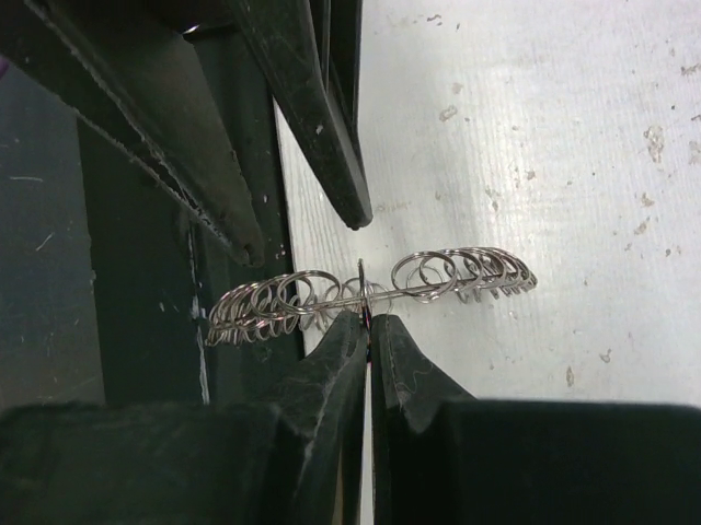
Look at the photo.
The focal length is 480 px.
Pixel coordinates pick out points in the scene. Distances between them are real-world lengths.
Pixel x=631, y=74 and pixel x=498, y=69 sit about 7.8 cm from each other.
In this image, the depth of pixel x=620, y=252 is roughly 27.0 cm.
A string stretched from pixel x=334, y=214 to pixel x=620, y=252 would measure 17.3 cm.
